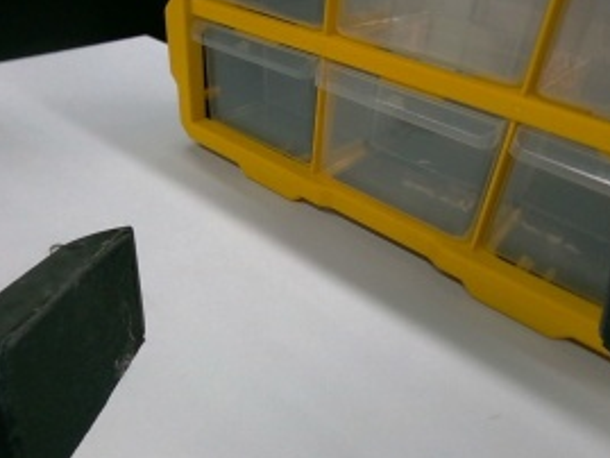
From the viewpoint of this photo, the surface at x=382, y=273 is 30 cm away.
The camera's distance to the surface at x=116, y=368 comes out to 8 cm.
The camera is separated from the surface at x=137, y=168 by 38 cm.
The estimated depth of the surface at x=373, y=55 from the camera is 27 cm.
From the surface at x=116, y=368 to the surface at x=373, y=55 it is 23 cm.
